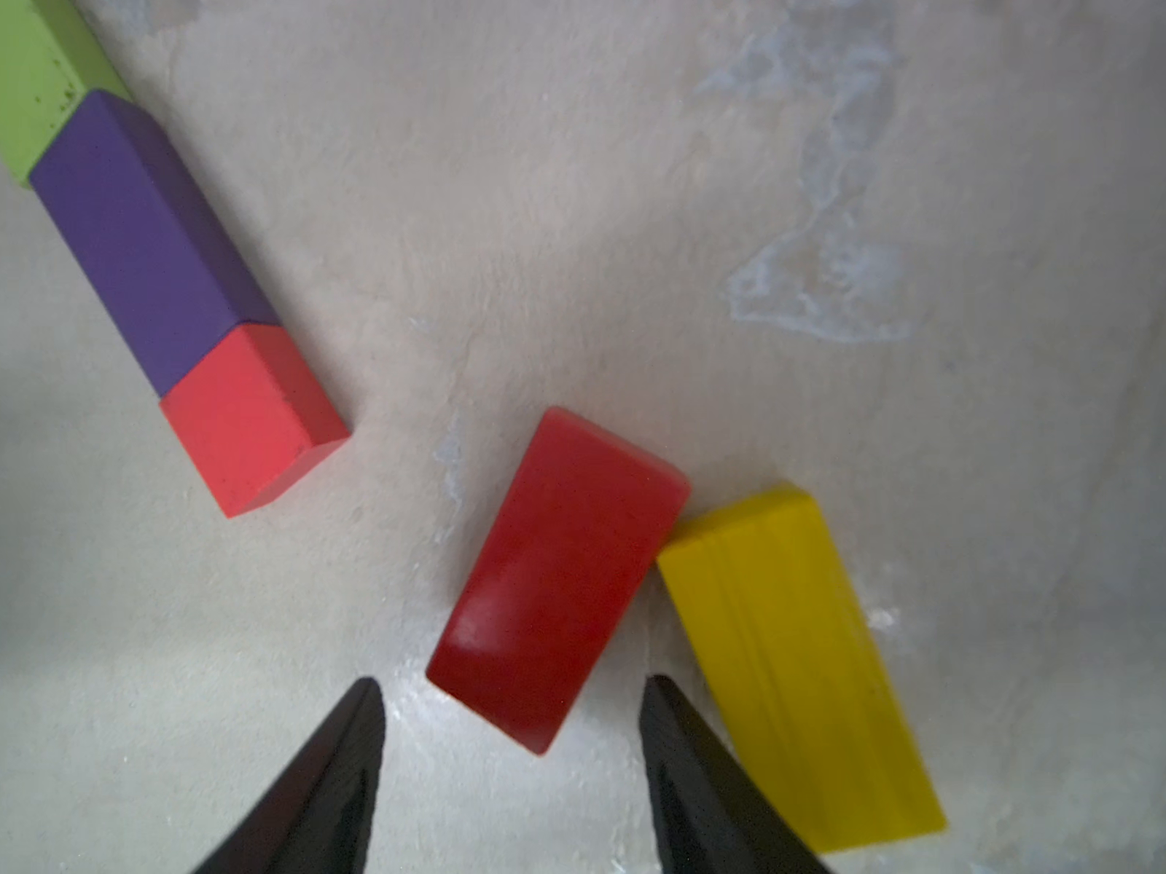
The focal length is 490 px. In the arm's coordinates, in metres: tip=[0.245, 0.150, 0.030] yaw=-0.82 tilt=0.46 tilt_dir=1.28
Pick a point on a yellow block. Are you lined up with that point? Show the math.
Yellow block: pixel (798, 665)
Going straight down, the gripper lands at: (521, 698)
Offset right in the image ≈ 0.051 m
Offset up in the image ≈ 0.012 m
Image right, in the arm's axes = (cos(yaw), sin(yaw)) = (cos(-0.82), sin(-0.82)) = (0.682, -0.731)
Image up, in the arm's axes = (-sin(yaw), cos(yaw)) = (0.731, 0.682)
Move = offset right · image right + offset up · image up = 0.051 · (0.682, -0.731) + 0.012 · (0.731, 0.682) = (0.044, -0.029) m
Goal = tip + move = (0.245, 0.150) + (0.044, -0.029) = (0.289, 0.121) m
Length of the move = √(0.044² + (-0.029)²) = 0.053 m
Lined up (within 0.02 m)? 0.053 ≥ 0.02, so no
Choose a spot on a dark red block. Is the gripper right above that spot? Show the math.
Dark red block: pixel (560, 576)
Going straight down, the gripper lands at: (521, 698)
Offset right in the image ≈ 0.008 m
Offset up in the image ≈ 0.024 m
Image right, in the arm's axes = (cos(yaw), sin(yaw)) = (cos(-0.82), sin(-0.82)) = (0.682, -0.731)
Image up, in the arm's axes = (-sin(yaw), cos(yaw)) = (0.731, 0.682)
Move = offset right · image right + offset up · image up = 0.008 · (0.682, -0.731) + 0.024 · (0.731, 0.682) = (0.023, 0.011) m
Goal = tip + move = (0.245, 0.150) + (0.023, 0.011) = (0.268, 0.161) m
Length of the move = √(0.023² + 0.011²) = 0.025 m
Lined up (within 0.02 m)? 0.025 ≥ 0.02, so no
